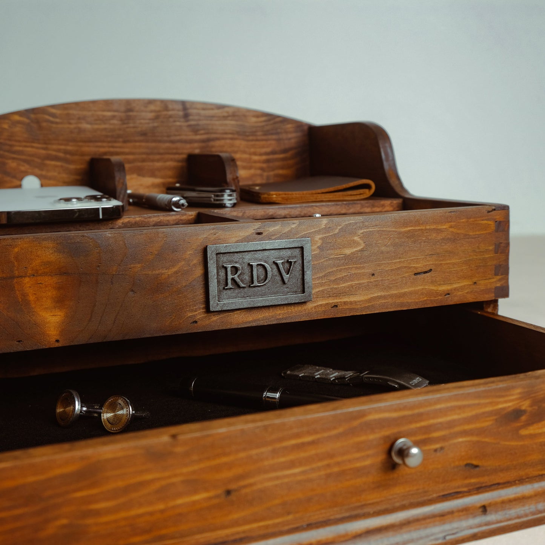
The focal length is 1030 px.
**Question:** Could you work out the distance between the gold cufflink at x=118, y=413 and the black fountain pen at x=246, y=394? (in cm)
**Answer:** 7.6cm

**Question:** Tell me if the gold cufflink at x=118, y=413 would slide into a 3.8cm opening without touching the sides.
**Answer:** yes

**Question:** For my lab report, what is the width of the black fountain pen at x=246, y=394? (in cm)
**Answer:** 1.2cm

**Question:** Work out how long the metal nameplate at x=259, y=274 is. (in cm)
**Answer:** 5.8cm

